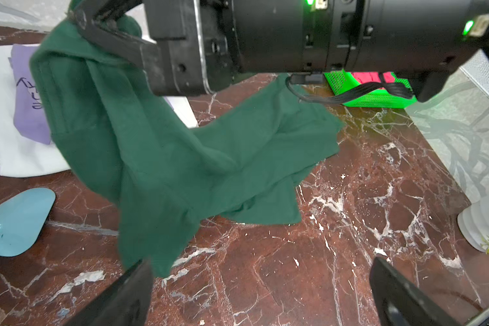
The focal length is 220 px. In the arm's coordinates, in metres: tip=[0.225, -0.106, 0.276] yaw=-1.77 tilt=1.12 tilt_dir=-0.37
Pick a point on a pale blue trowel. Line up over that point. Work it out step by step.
Pale blue trowel: at (4, 232)
Going straight down, the gripper lands at: (195, 304)
Offset right in the picture ≈ -0.233 m
Offset up in the picture ≈ 0.065 m
Picture right, in the arm's axes = (cos(yaw), sin(yaw)) = (cos(-1.77), sin(-1.77)) = (-0.198, -0.980)
Picture up, in the arm's axes = (-sin(yaw), cos(yaw)) = (0.980, -0.198)
Move = offset right * picture right + offset up * picture up = -0.233 * (-0.198, -0.980) + 0.065 * (0.980, -0.198) = (0.110, 0.215) m
Goal = tip + move = (0.225, -0.106) + (0.110, 0.215) = (0.335, 0.109) m
Distance to move = sqrt(0.110^2 + 0.215^2) = 0.242 m
Lined up to begin with (within 0.02 m)? 0.242 >= 0.02, so no
